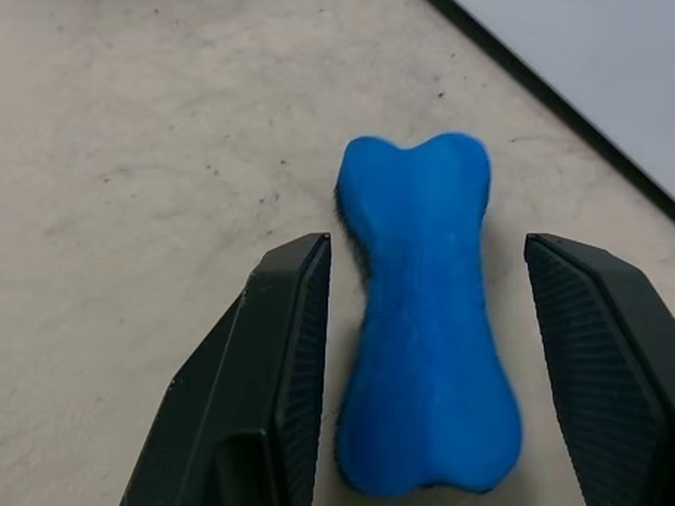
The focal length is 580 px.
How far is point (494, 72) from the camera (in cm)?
18.2
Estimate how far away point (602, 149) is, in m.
0.173
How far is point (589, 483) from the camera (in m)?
0.080
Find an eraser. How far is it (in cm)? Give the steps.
Position in the image: (424, 308)
Endpoints: (427, 140), (429, 486)
Apparent size = √((429 - 427)² + (486 - 140)²) = 346 px
Actual size ≈ 7.2 cm
Depth = focal length · actual size / apparent size = 580 · 7.2 / 346 = 12.1 cm
